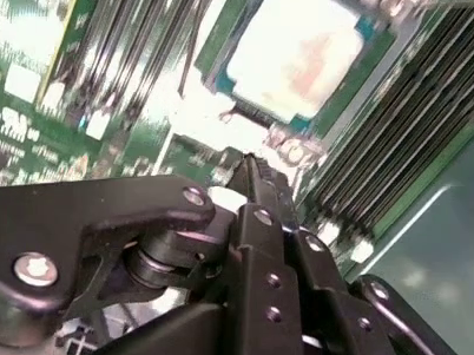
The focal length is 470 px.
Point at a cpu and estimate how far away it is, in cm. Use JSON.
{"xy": [301, 43], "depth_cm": 18.1}
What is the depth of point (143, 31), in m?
0.186
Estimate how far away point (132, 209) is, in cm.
10.1
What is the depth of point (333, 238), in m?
0.221
